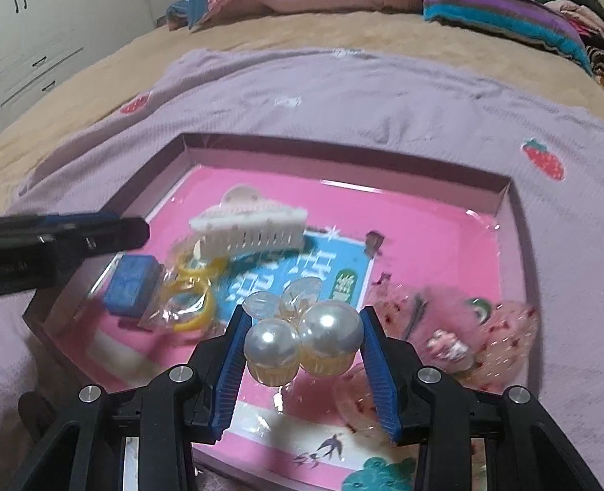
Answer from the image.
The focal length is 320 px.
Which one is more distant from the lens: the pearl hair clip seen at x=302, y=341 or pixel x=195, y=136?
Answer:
pixel x=195, y=136
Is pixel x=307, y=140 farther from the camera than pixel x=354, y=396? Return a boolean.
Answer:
true
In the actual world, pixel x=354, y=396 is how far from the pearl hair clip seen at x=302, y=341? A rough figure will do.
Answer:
56 millimetres
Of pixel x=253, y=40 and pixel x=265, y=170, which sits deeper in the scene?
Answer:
pixel x=253, y=40
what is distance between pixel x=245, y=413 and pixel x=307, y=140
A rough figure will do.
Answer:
205 millimetres
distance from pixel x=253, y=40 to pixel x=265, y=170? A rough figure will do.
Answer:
626 millimetres
